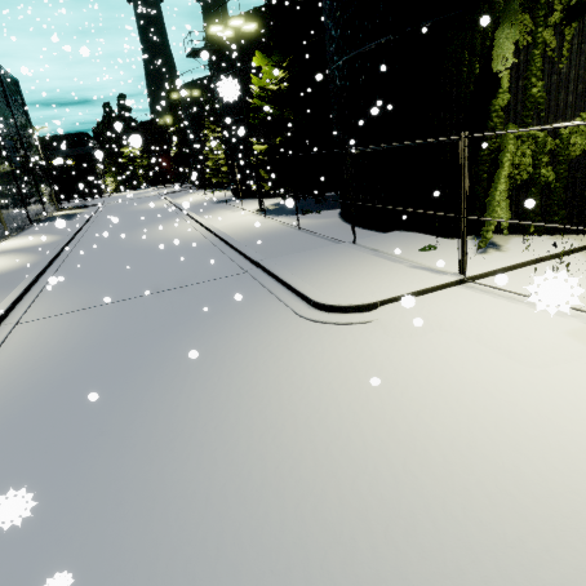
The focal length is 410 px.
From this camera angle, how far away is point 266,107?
46.7ft

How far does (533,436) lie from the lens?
469 centimetres

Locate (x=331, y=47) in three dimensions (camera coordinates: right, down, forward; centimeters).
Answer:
(146, -952, 1639)

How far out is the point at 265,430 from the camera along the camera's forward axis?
5402mm

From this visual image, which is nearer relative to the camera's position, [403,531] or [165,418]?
[403,531]

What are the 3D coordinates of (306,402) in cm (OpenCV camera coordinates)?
(19, 158, 590)

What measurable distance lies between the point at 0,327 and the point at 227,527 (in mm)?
9972

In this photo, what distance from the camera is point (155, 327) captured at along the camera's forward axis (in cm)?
954

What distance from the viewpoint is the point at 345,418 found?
5.43 m

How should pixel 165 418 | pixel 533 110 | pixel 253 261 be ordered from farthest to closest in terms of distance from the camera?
pixel 253 261 > pixel 533 110 > pixel 165 418

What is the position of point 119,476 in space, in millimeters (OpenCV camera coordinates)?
(-2108, 2237, 4898)

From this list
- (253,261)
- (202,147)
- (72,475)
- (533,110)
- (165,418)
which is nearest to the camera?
(72,475)

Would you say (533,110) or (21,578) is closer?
(21,578)

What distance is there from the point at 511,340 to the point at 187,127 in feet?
176

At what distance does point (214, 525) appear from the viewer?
13.3 ft

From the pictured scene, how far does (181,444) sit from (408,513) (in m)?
2.95

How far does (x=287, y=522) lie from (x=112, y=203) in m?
57.6

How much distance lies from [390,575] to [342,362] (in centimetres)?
370

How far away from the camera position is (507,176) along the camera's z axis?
457 inches

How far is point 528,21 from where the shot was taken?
404 inches

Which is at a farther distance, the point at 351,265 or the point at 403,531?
the point at 351,265

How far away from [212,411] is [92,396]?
1674 mm

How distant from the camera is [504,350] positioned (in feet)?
21.3
